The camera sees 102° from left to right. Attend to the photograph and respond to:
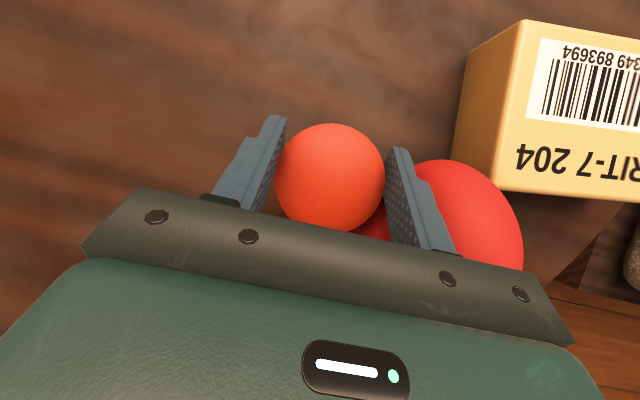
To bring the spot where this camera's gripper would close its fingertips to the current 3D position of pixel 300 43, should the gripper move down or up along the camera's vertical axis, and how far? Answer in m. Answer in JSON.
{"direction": "up", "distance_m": 0.080}

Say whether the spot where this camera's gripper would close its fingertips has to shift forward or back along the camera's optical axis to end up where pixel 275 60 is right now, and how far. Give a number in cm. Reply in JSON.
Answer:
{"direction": "forward", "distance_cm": 3.4}

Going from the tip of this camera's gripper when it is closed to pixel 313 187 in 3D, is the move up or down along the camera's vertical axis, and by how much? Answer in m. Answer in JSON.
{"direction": "down", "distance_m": 0.024}

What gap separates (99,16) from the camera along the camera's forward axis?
0.557 feet

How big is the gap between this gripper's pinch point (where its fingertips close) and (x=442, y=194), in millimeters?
62

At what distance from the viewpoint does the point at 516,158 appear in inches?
6.29

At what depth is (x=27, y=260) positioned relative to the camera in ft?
0.623

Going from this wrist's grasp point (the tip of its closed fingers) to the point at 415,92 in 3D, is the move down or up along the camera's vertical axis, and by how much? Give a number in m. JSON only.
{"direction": "up", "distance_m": 0.051}

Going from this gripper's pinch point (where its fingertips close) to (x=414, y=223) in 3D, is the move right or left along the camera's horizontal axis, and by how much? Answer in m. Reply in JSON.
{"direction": "right", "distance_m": 0.027}

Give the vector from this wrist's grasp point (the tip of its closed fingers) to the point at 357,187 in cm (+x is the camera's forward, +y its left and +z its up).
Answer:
(-1.3, -1.0, -2.4)

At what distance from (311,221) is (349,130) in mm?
52

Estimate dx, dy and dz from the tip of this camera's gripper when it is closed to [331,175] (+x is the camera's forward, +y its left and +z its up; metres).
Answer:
(-0.014, 0.003, -0.018)

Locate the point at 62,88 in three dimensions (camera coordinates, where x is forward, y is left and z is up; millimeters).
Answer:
(174, 173, 75)

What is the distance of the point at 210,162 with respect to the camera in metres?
0.190

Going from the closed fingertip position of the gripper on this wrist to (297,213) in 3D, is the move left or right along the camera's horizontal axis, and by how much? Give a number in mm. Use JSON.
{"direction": "left", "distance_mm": 21}

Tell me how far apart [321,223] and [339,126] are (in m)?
0.052

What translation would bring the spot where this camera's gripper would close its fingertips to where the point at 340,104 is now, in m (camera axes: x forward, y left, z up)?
(0.043, -0.006, 0.040)

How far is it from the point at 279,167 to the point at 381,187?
56 millimetres

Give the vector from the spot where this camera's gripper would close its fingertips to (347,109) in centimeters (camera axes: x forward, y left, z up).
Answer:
(4.4, -1.1, 3.7)

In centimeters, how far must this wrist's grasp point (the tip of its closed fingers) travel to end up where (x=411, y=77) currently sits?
9.7
